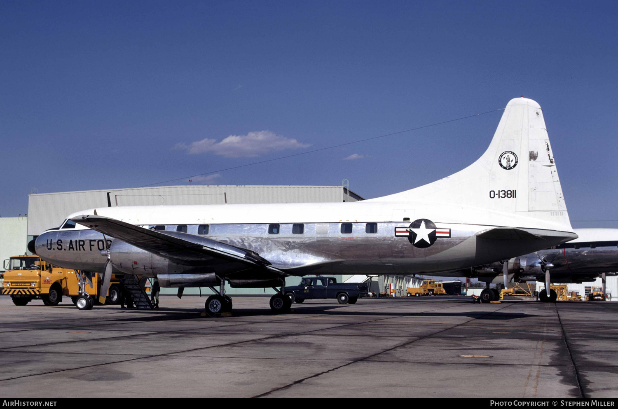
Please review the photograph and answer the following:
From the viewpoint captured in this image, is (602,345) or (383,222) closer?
(602,345)

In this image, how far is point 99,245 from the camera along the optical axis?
23.0m

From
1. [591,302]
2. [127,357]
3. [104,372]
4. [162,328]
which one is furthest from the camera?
[591,302]

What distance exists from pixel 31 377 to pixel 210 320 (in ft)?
37.5

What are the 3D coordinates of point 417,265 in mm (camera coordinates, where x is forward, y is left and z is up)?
(20000, -3966, -2221)

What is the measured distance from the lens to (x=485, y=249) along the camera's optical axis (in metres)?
19.4

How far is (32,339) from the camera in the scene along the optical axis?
12789 mm

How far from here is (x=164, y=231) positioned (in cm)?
2106

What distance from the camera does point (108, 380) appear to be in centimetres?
755

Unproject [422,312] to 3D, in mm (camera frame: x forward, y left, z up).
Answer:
(25906, -5391, -5108)

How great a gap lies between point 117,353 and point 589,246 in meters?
37.6

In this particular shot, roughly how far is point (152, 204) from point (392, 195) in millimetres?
48402

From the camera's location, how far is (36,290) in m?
29.8

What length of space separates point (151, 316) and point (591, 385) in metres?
16.8

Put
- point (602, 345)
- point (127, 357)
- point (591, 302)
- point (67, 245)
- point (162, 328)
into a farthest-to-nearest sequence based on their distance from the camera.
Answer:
point (591, 302), point (67, 245), point (162, 328), point (602, 345), point (127, 357)

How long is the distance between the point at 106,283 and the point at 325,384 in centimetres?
1397

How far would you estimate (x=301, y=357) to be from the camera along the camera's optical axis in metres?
9.86

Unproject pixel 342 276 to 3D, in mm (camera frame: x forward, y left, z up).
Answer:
(66125, -4071, -8741)

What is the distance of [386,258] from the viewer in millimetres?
20000

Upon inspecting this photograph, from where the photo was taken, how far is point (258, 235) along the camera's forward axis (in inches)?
842

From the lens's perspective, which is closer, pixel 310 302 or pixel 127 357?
pixel 127 357

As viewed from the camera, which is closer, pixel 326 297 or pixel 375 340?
pixel 375 340

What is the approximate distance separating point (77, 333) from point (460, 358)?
9888mm
